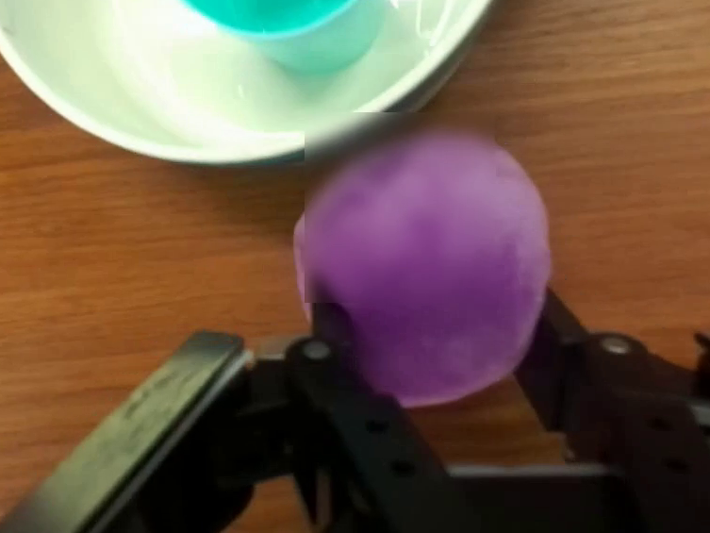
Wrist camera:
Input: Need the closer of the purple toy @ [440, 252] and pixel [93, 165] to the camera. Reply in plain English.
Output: It's the purple toy @ [440, 252].
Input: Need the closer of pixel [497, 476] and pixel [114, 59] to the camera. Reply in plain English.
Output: It's pixel [497, 476].
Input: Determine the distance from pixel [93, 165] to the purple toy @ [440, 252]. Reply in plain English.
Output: Somewhere around 12.1 centimetres.
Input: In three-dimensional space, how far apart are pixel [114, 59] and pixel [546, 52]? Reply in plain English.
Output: They're about 12.1 centimetres apart.
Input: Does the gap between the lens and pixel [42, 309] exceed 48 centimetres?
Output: no
